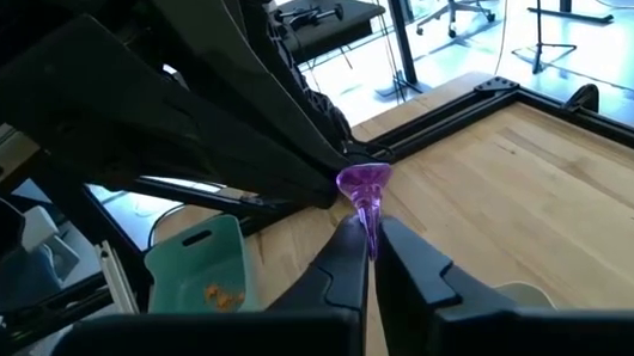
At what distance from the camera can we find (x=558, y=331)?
0.034m

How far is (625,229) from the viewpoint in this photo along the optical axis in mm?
428

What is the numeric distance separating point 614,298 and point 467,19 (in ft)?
11.534

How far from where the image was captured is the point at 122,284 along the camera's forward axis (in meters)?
0.578

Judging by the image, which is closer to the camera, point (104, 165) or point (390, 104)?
point (104, 165)

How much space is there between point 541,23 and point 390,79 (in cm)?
116.1

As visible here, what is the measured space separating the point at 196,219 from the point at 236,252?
7.10 inches

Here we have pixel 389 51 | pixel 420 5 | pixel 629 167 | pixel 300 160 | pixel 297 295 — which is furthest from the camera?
pixel 420 5

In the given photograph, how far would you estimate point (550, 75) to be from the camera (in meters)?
2.275

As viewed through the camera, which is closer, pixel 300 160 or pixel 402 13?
pixel 300 160

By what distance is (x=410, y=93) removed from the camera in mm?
2725

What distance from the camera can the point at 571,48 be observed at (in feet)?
7.989

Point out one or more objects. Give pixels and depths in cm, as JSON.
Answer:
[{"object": "purple trinket", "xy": [365, 184], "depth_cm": 10.6}]

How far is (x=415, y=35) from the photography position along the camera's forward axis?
11.074ft

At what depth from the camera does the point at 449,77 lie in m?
2.665

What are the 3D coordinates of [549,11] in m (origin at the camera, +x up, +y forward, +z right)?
(1.323, 2.926, 1.844)

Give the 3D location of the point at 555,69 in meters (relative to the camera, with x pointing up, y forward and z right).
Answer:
(0.671, 2.303, 1.481)

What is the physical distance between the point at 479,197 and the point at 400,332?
52.0cm
